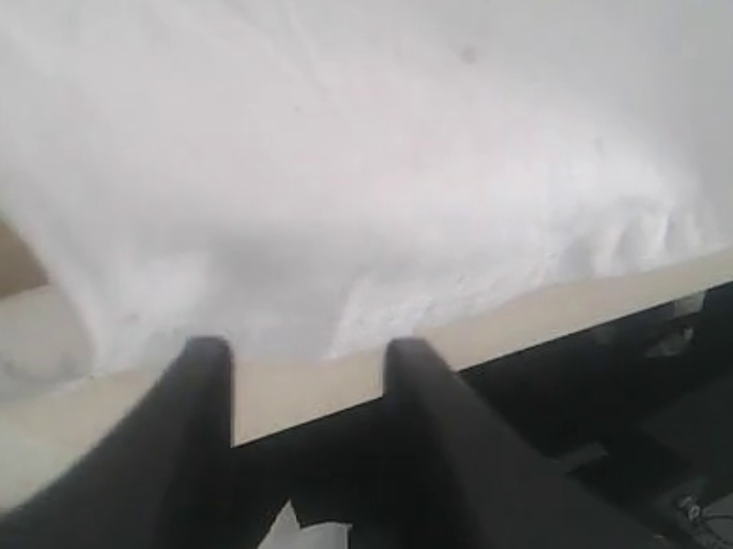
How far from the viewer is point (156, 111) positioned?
20.1cm

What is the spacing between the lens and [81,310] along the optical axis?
212mm

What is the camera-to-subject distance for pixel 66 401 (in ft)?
0.72

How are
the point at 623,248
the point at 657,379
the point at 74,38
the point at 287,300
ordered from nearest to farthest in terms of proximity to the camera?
the point at 74,38 → the point at 287,300 → the point at 623,248 → the point at 657,379

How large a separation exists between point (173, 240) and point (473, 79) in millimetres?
93

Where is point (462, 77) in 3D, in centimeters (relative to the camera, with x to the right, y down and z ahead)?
(2.6, -5.3, 24.8)

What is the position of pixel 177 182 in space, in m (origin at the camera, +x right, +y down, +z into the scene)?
(-0.044, -0.021, 0.212)

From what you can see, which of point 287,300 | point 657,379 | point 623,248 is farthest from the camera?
point 657,379

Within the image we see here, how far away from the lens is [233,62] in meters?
0.21

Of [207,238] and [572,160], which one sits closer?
[207,238]

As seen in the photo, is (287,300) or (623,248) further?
(623,248)

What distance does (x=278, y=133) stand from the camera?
0.22m

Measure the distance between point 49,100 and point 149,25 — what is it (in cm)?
2.6

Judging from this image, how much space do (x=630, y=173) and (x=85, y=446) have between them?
0.625ft

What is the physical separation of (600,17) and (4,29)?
168 millimetres

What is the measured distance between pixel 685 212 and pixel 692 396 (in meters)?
0.23

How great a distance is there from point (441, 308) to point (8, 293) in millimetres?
127

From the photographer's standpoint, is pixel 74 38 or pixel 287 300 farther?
pixel 287 300

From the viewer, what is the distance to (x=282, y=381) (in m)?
0.26

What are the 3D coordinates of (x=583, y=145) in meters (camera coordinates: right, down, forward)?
(0.067, -0.040, 0.288)

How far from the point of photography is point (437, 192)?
0.857 feet

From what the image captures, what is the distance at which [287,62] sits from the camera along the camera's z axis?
215 millimetres

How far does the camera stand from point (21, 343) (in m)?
0.20
